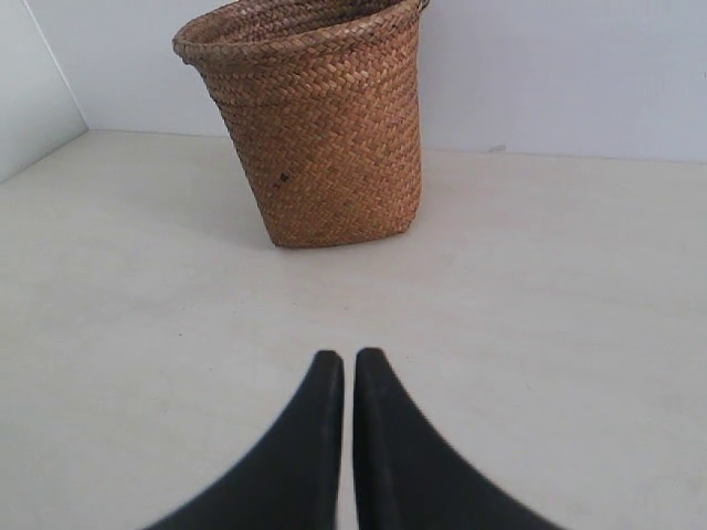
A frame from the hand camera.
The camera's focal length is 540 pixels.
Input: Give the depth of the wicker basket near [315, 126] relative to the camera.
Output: approximately 50.5 cm
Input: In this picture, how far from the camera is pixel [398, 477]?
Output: approximately 7.1 cm
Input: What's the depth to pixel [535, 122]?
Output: approximately 66.0 cm
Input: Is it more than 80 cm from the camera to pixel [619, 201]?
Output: no
